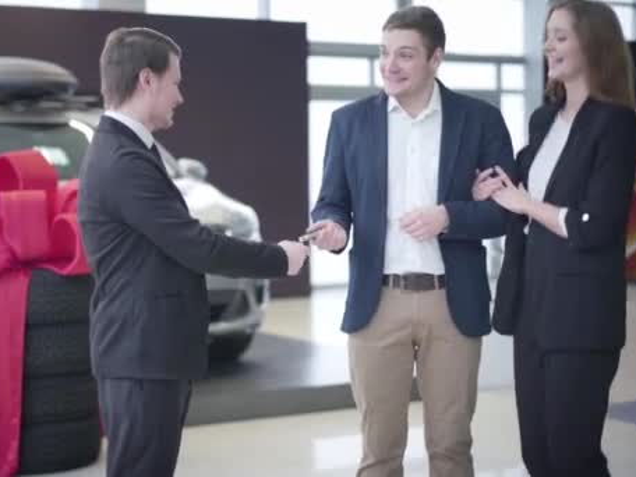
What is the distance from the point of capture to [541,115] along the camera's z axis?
107 inches

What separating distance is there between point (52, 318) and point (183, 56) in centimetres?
583

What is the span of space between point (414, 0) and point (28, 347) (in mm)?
10014

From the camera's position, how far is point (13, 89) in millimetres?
6222

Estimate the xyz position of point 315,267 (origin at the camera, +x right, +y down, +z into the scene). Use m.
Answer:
(-0.02, 0.33, 12.00)

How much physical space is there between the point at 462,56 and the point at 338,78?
1.87m

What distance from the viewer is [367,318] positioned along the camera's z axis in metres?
2.76

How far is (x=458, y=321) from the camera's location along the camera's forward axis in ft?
8.93

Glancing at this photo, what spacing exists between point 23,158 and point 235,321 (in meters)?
1.81

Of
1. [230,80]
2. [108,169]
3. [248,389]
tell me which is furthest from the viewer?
[230,80]

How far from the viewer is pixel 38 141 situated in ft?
19.4

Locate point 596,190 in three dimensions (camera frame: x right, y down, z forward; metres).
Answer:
(0.66, -0.11, 2.48)

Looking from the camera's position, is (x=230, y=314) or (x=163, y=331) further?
(x=230, y=314)

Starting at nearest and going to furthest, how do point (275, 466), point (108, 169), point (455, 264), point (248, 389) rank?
point (108, 169) → point (455, 264) → point (275, 466) → point (248, 389)

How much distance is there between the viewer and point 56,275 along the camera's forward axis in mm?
4037

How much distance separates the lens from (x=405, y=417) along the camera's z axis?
2.87 m

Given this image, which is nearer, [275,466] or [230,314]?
[275,466]

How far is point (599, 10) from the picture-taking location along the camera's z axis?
8.36 ft

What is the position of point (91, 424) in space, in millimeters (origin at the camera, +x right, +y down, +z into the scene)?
(-934, 768, 4244)

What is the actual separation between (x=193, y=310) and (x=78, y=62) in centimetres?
715

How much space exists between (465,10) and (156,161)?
11.1m

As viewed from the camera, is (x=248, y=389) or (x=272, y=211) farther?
(x=272, y=211)

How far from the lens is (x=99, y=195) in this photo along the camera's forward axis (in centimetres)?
233
